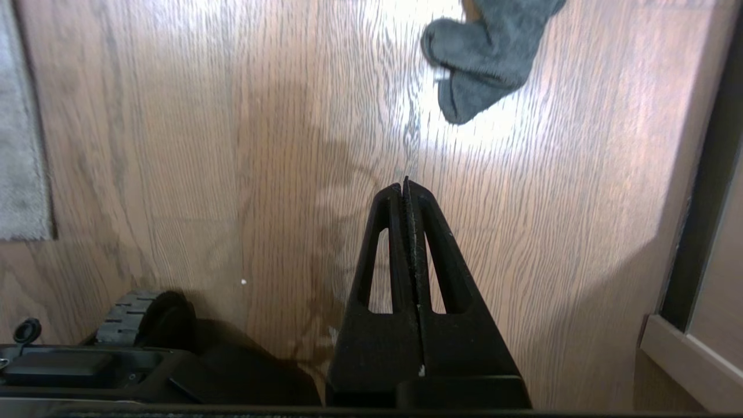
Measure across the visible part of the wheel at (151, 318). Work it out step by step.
Physical size ≈ 12.7 cm
Endpoints: (106, 316), (195, 321)
Size in the image = √((195 - 106)² + (321 - 316)²) = 89 px
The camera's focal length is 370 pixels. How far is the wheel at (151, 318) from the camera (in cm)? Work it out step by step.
Depth = focal length × physical size / size in the image = 370 × 12.7 / 89 = 52.8 cm
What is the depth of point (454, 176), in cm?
51.7
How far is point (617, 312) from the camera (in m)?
0.568
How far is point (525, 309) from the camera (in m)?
0.567
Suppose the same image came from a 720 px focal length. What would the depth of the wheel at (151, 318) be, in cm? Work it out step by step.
Depth = focal length × physical size / size in the image = 720 × 12.7 / 89 = 102.7 cm
